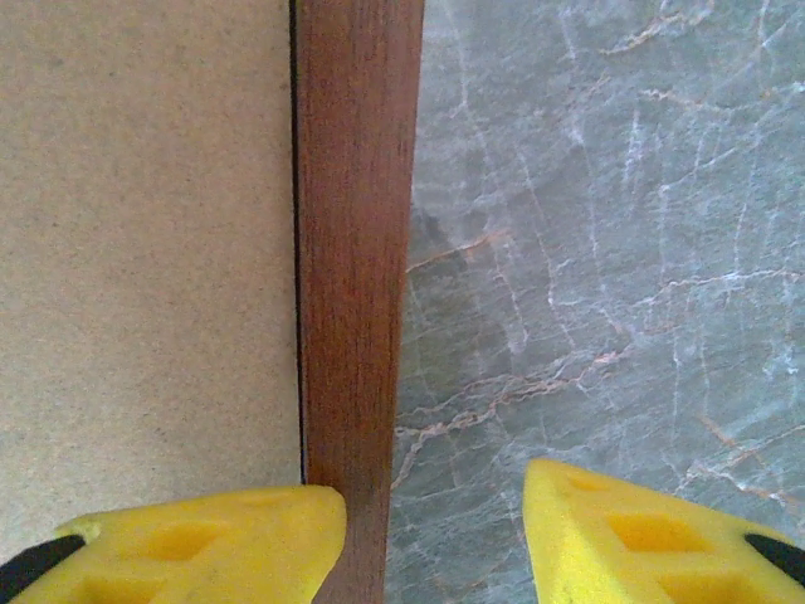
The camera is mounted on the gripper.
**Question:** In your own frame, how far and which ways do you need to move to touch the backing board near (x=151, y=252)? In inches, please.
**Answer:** 1.4 inches left / 1.9 inches up / 0.2 inches back

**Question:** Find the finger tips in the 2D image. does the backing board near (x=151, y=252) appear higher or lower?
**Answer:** higher

